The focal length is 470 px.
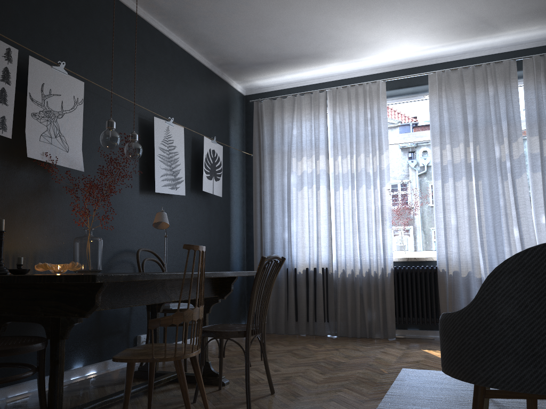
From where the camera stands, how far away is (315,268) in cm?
530

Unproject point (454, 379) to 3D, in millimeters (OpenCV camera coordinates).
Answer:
(1175, 1091, 3069)

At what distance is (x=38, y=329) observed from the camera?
2976 millimetres

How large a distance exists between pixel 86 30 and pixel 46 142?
3.47 ft

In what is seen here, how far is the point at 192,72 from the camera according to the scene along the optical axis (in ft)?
16.1

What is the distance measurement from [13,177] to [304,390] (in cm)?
219

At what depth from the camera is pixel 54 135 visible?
3.06 meters

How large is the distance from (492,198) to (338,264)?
65.9 inches

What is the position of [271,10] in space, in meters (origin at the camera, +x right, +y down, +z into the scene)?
(-0.02, -1.78, 4.17)

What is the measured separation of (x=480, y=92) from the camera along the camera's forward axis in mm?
4811

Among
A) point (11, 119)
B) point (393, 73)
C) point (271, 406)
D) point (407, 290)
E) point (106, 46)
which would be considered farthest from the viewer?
point (393, 73)

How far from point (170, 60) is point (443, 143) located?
2848mm

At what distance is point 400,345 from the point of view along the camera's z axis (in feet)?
14.6

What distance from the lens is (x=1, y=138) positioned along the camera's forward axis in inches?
111

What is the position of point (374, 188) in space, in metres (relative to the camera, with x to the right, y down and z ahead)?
(1.08, -0.25, 5.06)

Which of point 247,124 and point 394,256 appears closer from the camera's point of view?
point 394,256

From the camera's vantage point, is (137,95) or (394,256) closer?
(137,95)

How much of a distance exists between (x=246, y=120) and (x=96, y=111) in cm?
266

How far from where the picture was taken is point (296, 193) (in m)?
5.47

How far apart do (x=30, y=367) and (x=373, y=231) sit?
3.73m

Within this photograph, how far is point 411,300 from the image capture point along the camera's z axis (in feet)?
16.0

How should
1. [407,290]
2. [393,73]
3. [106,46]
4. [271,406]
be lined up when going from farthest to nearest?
[393,73] > [407,290] > [106,46] > [271,406]

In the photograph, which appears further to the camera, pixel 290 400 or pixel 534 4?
pixel 534 4
